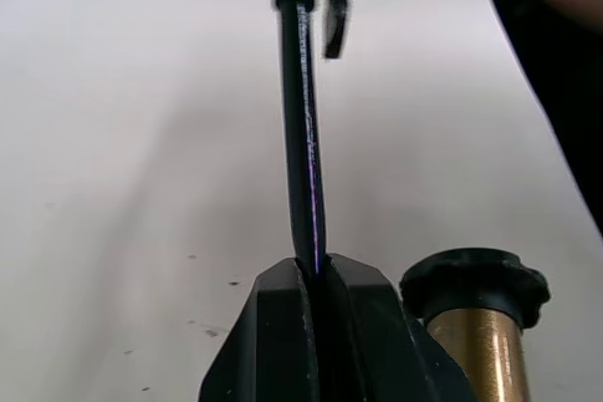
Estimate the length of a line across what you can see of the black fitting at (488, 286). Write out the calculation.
Physical size ≈ 3.8 cm
Endpoints: (401, 282), (547, 290)
Size in the image = √((547 − 401)² + (290 − 282)²) = 146 px
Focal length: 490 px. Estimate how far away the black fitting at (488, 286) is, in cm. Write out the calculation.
Distance = focal length × physical size / size in the image = 490 × 3.8 / 146 = 12.8 cm
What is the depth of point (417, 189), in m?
0.226
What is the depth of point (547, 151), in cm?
24.3
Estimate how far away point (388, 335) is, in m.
0.066
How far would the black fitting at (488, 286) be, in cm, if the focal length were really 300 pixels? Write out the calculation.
Distance = focal length × physical size / size in the image = 300 × 3.8 / 146 = 7.8 cm
